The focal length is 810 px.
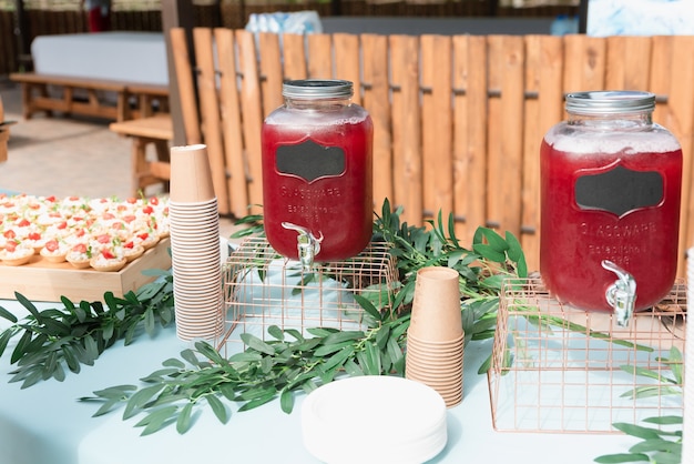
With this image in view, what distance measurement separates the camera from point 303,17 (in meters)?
5.12

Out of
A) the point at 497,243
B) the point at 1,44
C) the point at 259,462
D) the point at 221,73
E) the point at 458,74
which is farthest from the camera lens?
the point at 1,44

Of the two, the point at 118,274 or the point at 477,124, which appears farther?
the point at 477,124

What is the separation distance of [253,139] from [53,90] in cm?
594

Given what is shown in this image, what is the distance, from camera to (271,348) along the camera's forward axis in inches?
51.6

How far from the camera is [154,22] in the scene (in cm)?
1248

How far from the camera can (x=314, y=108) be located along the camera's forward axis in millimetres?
1277

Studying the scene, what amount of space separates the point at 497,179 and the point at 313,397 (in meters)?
2.91

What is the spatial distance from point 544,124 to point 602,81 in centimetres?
31

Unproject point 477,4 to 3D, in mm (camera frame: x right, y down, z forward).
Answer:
(1717, -2989, 10617)

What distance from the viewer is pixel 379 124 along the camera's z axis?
165 inches

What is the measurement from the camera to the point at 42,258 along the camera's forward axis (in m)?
1.76

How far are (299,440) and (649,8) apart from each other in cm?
299

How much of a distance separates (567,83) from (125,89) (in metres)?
5.42

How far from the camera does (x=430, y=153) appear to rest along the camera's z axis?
13.4 feet

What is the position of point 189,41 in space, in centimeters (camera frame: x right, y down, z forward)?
(-96, -115, 488)

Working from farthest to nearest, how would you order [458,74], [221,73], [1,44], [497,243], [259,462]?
[1,44]
[221,73]
[458,74]
[497,243]
[259,462]

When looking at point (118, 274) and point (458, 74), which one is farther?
point (458, 74)

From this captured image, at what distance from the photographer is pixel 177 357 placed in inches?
55.2

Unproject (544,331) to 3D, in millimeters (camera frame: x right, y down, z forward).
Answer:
(320, 160, 1302)

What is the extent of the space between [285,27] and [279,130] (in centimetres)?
391

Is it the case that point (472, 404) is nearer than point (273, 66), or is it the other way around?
point (472, 404)

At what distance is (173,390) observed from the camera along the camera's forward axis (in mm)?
1269
